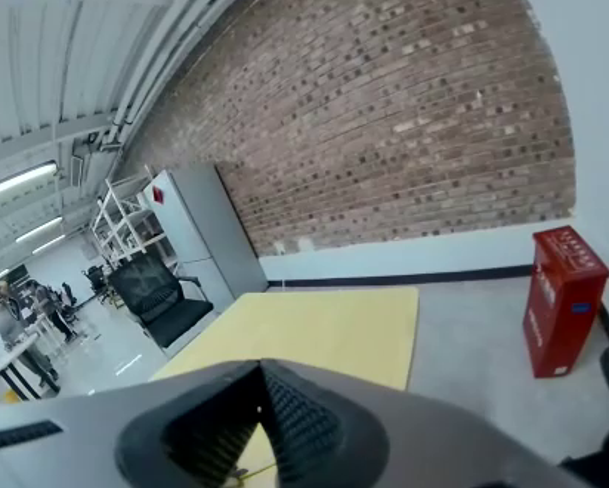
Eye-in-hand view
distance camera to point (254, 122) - 1.61 m
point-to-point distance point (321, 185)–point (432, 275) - 1.05 m
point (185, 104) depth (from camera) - 1.78 m
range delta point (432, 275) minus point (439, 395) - 0.71 m
